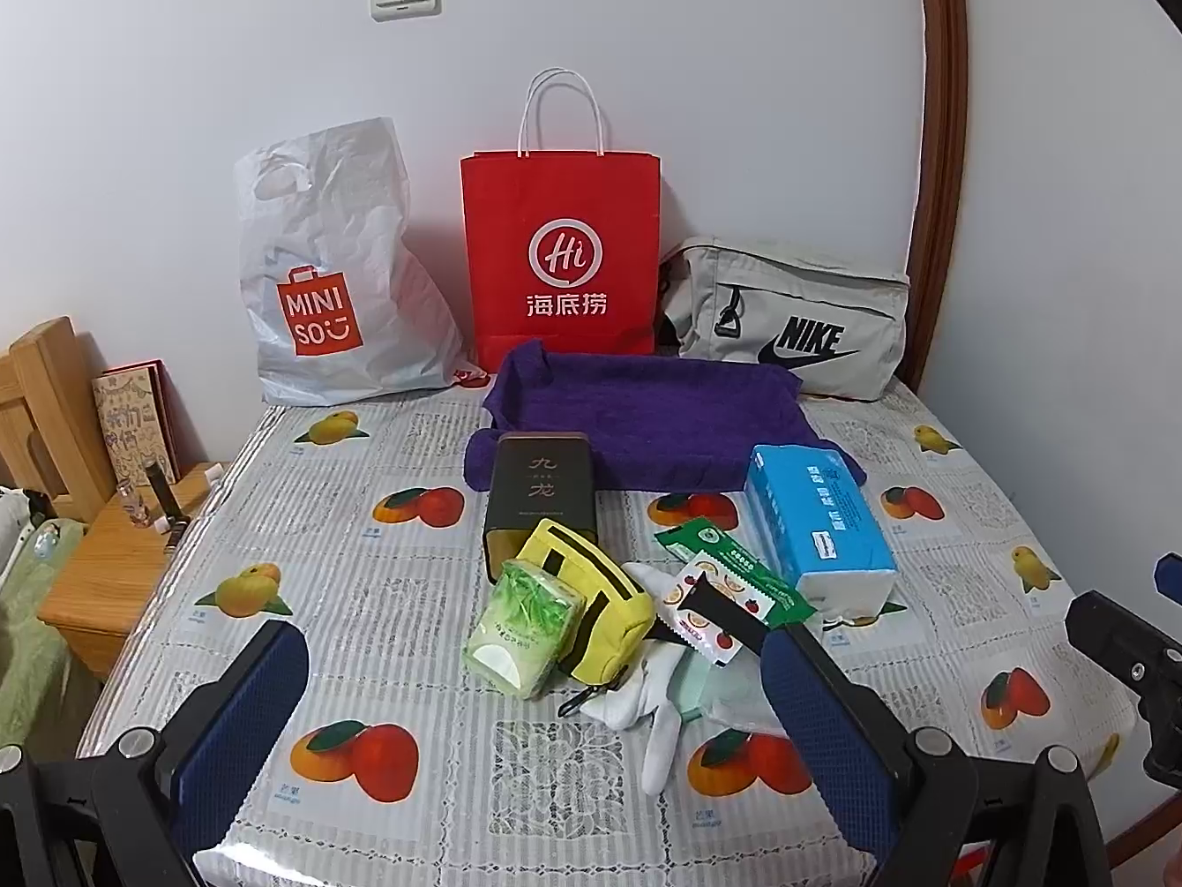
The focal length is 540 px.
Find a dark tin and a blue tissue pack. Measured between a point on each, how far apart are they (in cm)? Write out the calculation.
Dark tin: pixel (542, 490), depth ≈ 40.1 cm
Blue tissue pack: pixel (819, 521), depth ≈ 37.1 cm
Gap in the image plane ≈ 21.2 cm
Depth gap = 40.1 − 37.1 = 3.0 cm
Straight-line distance = √(gap in the image plane² + depth gap²) = √(21.2² + 3.0²) = 21.4 cm
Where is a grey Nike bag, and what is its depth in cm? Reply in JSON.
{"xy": [789, 331], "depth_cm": 60.6}
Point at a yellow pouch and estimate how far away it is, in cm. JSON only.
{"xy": [590, 609], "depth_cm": 31.6}
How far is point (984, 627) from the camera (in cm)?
33.4
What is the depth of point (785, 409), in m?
0.566
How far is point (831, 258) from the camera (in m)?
0.618
